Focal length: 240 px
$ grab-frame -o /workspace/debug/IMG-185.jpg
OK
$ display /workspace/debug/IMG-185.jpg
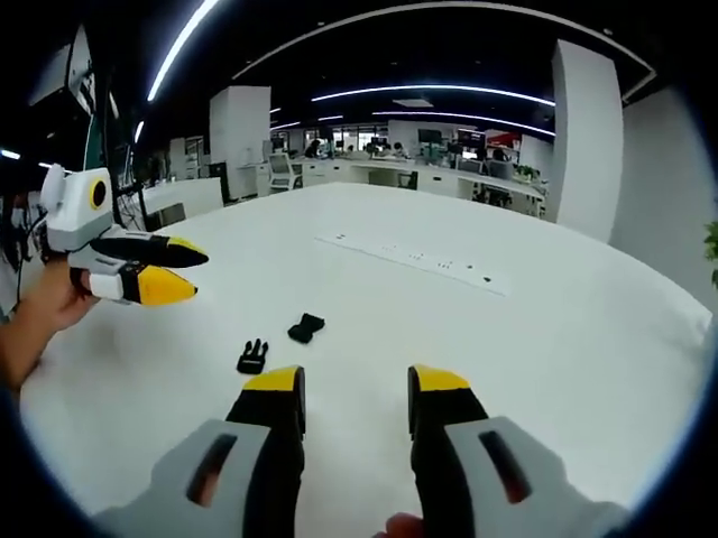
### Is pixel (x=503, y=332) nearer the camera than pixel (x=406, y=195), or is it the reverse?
Pixel (x=503, y=332)

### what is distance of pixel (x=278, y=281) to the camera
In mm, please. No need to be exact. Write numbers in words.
Two hundred eighty-one millimetres

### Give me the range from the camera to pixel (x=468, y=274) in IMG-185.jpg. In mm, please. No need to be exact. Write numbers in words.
Two hundred eighty-nine millimetres

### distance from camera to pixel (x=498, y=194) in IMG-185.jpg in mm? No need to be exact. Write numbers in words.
Two thousand seven hundred twelve millimetres

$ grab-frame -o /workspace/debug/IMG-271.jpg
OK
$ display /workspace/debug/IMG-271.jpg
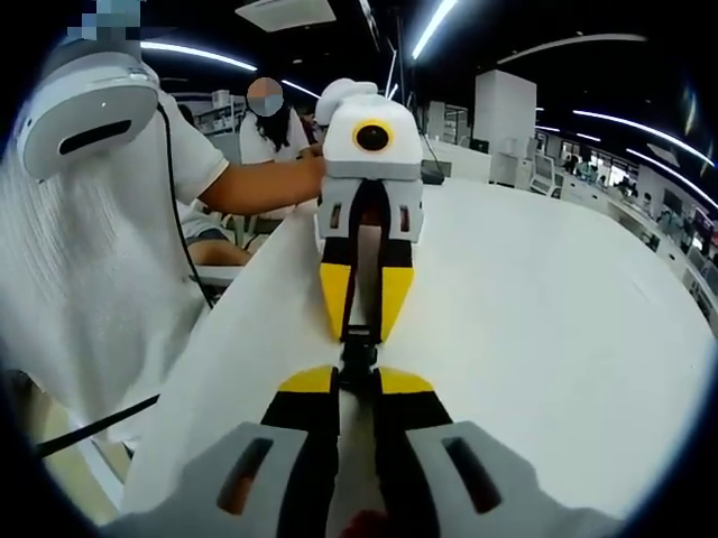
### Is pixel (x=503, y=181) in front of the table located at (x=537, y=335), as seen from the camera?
No

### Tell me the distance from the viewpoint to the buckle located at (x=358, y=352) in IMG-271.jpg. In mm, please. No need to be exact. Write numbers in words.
One hundred thirty-five millimetres

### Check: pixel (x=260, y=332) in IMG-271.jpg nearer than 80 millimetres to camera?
No

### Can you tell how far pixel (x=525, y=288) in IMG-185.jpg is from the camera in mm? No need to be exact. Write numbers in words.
Two hundred sixty millimetres

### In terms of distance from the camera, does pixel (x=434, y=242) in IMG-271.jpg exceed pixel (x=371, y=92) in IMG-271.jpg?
Yes

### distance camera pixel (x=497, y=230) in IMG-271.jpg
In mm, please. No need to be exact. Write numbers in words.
Three hundred twenty-two millimetres

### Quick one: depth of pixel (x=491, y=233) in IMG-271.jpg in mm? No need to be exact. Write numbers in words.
Three hundred ten millimetres

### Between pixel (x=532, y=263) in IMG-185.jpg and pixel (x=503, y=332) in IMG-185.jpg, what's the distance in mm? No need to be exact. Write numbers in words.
Two hundred seventeen millimetres

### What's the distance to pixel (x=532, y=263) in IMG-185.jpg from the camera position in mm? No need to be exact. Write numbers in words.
Three hundred twenty-seven millimetres

